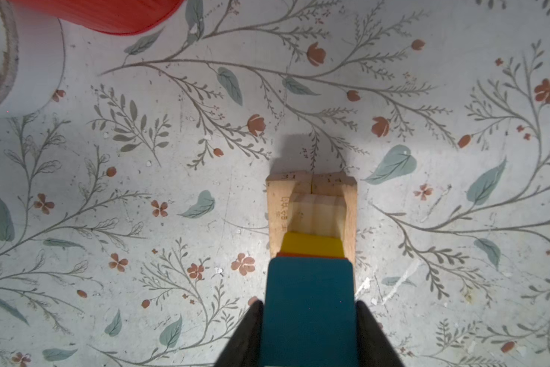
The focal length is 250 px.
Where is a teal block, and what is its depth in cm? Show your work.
Pixel: (308, 312)
Endpoints: (263, 310), (355, 315)
Apparent span = √((355 - 263)² + (315 - 310)²) = 92 px
True span ≈ 3.0 cm
Depth = focal length × true span / apparent span = 250 × 3.0 / 92 = 8.2 cm
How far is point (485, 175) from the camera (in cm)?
16.0
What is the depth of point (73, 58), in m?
0.154
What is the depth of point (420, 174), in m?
0.161
